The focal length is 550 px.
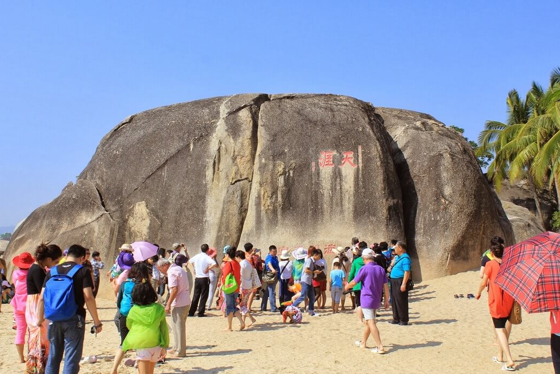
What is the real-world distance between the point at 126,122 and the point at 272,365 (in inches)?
470

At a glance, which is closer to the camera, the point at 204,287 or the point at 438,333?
the point at 438,333

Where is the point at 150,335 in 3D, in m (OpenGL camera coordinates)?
(-1.30, -1.49, -5.52)

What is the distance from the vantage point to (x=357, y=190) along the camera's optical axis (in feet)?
48.7

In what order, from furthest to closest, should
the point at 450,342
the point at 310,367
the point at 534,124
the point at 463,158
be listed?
1. the point at 534,124
2. the point at 463,158
3. the point at 450,342
4. the point at 310,367

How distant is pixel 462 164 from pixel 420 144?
1371 mm

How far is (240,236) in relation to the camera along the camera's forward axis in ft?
49.1

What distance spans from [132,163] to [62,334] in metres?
10.9

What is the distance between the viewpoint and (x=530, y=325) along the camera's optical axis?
9.30m

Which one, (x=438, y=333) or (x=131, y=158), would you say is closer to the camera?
(x=438, y=333)

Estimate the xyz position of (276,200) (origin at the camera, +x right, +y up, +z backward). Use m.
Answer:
(-0.10, -0.37, -14.86)

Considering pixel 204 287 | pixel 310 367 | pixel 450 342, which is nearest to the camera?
pixel 310 367

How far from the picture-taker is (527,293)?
440cm

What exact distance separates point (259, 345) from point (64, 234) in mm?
8910

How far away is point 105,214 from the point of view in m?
15.3

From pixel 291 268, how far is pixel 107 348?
4689mm

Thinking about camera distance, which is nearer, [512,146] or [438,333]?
[438,333]

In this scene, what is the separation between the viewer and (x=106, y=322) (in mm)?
10955

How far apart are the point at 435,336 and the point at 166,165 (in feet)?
30.9

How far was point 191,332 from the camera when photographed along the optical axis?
9.42 metres

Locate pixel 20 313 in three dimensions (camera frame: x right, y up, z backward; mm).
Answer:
(-3327, -1620, -7040)

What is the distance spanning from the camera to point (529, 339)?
27.4ft

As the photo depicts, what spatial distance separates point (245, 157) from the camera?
50.3 ft
